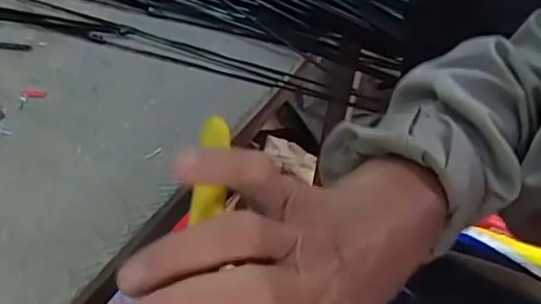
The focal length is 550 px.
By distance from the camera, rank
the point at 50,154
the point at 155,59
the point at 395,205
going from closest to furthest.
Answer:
1. the point at 395,205
2. the point at 50,154
3. the point at 155,59

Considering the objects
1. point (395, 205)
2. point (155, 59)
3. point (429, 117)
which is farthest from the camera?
point (155, 59)

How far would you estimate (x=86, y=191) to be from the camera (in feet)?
1.365

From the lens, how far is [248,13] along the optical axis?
593 millimetres

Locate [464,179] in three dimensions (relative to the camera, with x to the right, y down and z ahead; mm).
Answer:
(97, 14, 290)

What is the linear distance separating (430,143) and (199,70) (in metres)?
0.297

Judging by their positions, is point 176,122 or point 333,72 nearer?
point 176,122

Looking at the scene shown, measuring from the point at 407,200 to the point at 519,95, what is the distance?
0.352ft

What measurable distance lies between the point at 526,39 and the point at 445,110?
0.106 m

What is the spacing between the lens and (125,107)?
0.490m

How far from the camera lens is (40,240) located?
0.374 meters

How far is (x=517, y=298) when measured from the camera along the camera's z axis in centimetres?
126.5

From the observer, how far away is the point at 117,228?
1.290 feet

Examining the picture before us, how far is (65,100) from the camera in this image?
1.622 ft

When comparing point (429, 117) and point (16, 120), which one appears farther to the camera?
point (16, 120)

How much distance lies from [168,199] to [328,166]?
0.144 meters

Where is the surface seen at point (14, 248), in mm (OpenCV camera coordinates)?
(-179, 67, 369)

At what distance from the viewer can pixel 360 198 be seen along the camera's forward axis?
0.260m

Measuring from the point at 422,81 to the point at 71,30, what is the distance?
0.392 m

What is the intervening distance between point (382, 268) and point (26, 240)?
25.5cm

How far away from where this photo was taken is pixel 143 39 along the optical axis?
0.573 metres

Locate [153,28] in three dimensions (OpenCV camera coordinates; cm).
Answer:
(-12.7, -13.4, 58.9)

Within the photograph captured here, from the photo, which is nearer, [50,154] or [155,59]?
[50,154]
